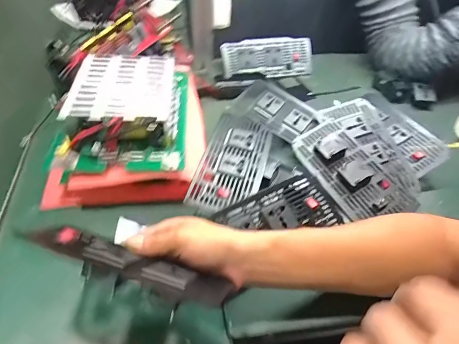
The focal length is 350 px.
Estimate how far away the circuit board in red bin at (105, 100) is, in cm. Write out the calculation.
Opposite edges: (57, 118), (186, 118)
Real span ≈ 19.6 cm
Span in pixels = 186 - 57 = 129 px
Depth = focal length * real span / span in pixels = 350 * 19.6 / 129 = 53.2 cm
